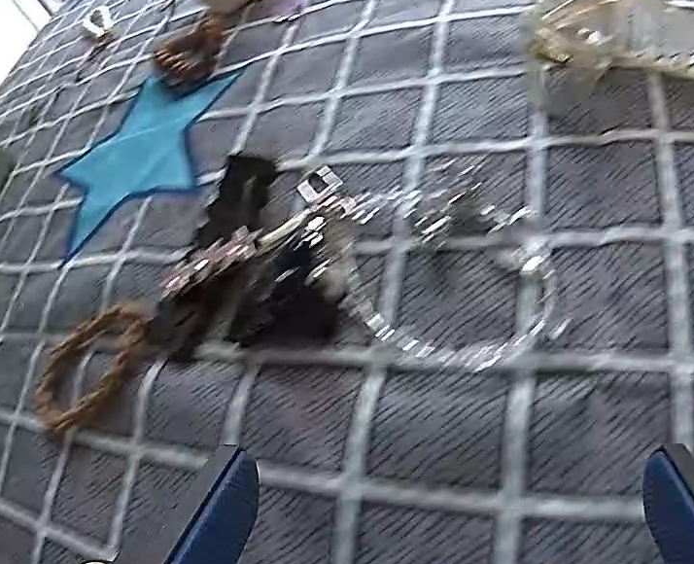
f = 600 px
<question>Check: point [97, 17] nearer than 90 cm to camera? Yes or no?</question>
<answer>yes</answer>
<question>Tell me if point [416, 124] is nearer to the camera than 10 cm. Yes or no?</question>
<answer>no</answer>
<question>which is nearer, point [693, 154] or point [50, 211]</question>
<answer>Point [693, 154] is nearer the lens.</answer>
